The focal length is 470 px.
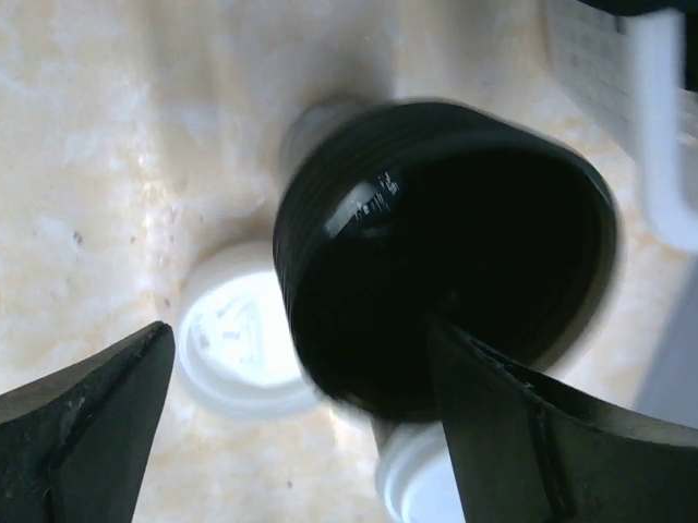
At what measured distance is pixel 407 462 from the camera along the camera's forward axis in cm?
21.1

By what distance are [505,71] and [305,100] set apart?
0.100 m

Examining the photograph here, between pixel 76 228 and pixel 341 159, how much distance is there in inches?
6.36

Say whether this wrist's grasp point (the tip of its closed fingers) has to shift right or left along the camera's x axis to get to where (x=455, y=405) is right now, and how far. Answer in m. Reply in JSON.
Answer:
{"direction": "right", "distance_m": 0.043}

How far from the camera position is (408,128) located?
120mm

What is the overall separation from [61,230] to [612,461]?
0.771 ft

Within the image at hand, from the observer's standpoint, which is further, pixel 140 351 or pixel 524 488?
pixel 140 351

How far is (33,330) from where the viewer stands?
23.7 cm

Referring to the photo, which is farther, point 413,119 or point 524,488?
point 413,119

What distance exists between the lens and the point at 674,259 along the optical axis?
1.090 feet

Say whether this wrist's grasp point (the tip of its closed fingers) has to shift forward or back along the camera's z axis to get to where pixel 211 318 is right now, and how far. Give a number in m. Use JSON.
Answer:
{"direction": "forward", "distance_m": 0.072}

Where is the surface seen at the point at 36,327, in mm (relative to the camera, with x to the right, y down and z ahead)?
(-166, 35, 237)

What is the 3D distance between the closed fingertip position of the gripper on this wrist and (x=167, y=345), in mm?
40

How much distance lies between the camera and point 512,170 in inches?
5.43

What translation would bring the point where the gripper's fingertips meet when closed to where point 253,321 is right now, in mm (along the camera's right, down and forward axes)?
(-32, 9, 83)

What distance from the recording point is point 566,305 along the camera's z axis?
0.148 m

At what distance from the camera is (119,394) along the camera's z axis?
10.1 cm

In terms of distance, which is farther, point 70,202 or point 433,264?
point 70,202

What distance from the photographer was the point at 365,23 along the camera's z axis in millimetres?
209

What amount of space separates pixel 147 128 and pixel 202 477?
0.243 metres

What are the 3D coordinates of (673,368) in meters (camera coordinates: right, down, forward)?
(0.269, 0.090, 0.410)

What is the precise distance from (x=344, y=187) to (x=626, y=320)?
31.4 cm

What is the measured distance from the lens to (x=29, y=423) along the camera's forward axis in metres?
0.068

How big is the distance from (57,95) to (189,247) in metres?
0.090

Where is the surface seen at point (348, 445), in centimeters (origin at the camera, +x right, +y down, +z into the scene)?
(-0.1, 13.4, 34.2)

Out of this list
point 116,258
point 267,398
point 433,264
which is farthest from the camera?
point 267,398

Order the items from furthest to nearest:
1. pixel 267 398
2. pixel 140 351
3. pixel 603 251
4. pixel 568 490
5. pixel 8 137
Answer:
pixel 267 398 → pixel 8 137 → pixel 603 251 → pixel 140 351 → pixel 568 490
